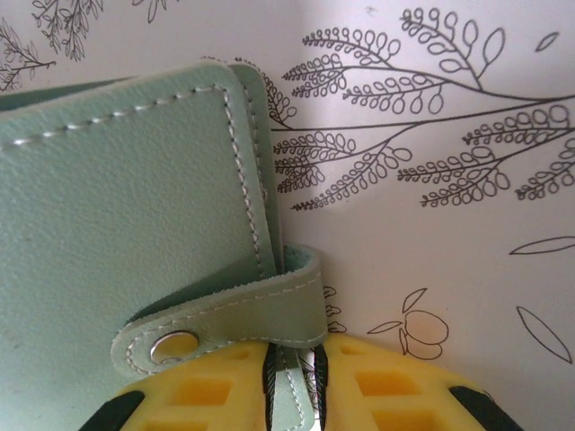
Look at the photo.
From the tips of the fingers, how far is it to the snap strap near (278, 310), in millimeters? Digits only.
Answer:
23
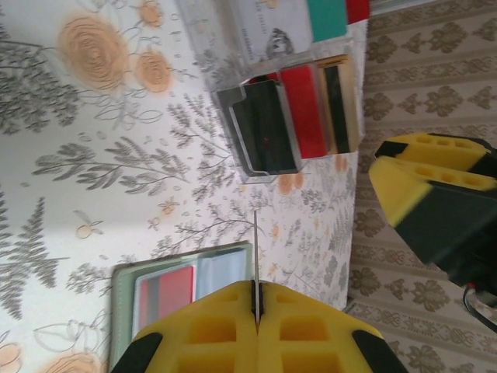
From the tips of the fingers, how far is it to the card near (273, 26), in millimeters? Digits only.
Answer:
214
